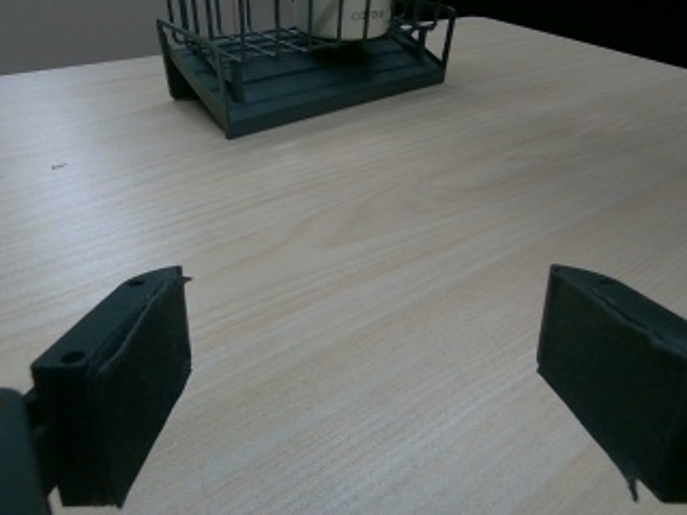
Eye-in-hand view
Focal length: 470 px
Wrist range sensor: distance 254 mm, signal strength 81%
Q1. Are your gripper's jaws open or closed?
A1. Your jaws are open, with a wide gap between them.

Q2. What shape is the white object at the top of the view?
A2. Cylindrical

Q3. Tell me if the surface at x=46, y=59 is beyond 520 mm from the camera.
A3. yes

Q4. How far away from the viewer does the surface at x=168, y=101 sit? [mm] Leave out the unit.
A4. 370

Q5. What is the distance between the camera and the surface at x=247, y=226? [mm] Leave out the unit.
A5. 244

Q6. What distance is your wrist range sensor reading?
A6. The wrist range sensor reads 254 mm.

Q7. Compute the depth of the basket at x=303, y=59 in camera coordinates. [mm] Leave out the unit.
A7. 386

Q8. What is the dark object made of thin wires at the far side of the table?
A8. A wire rack

